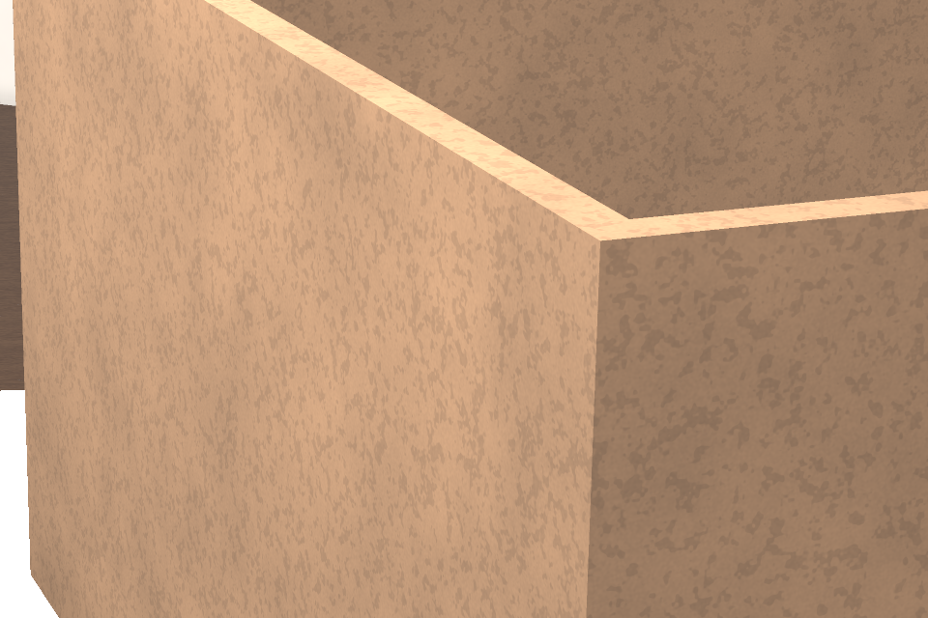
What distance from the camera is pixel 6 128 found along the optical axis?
455.3cm

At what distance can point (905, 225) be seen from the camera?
17.67 inches

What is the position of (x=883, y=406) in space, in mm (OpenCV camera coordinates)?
(72, 17, 458)

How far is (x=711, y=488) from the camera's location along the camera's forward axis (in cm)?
44.9

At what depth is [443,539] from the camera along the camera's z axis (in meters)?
0.504

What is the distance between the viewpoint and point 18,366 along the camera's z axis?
3361 millimetres

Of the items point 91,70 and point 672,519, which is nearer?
point 672,519

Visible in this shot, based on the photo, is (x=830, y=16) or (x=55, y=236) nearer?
(x=55, y=236)

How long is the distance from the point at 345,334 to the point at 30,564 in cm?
32.7

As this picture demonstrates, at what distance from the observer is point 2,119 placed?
461.9cm

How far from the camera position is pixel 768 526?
0.456m

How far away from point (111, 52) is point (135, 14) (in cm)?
2.7

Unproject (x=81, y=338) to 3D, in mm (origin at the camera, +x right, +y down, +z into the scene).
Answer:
(-108, 8, 751)

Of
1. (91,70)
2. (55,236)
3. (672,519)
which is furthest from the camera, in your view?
(55,236)

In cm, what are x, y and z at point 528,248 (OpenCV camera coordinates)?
(1.1, -1.0, 45.4)

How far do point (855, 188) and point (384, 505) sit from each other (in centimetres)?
41.5

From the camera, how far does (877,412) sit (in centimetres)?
45.8

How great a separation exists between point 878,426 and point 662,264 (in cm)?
5.5

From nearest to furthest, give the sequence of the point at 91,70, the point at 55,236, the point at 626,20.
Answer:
the point at 91,70
the point at 55,236
the point at 626,20

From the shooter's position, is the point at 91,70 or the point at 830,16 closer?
the point at 91,70

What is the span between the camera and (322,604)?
57.5 cm

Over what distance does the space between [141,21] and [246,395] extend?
0.109m

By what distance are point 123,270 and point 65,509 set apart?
0.382 feet
